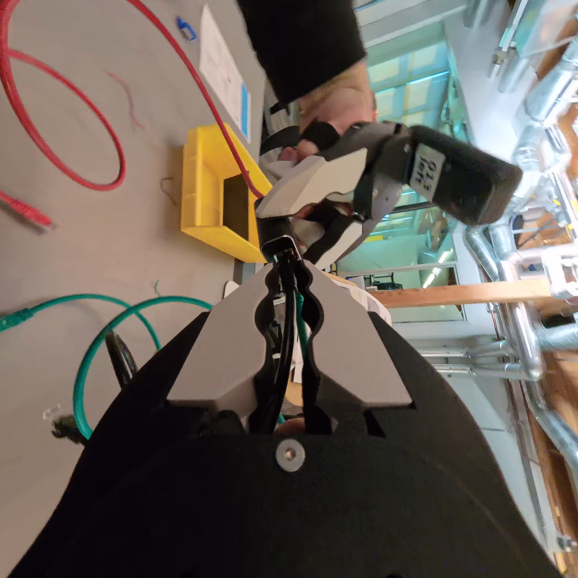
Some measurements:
The estimated depth of pixel (529,354) from the camera is 94.0 in.
Looking at pixel (463,33) and pixel (239,55), the one further back is pixel (463,33).
Pixel (198,277) sits 20.1 in from the camera.
The picture puts pixel (343,395) at a depth of 2.6 in.
The picture puts pixel (347,396) at a depth of 2.6 in.
In this image, the depth of pixel (88,376) is roughly 11.8 in.
Taking depth into account, pixel (529,354) and pixel (239,55) are 130.4 in apart.
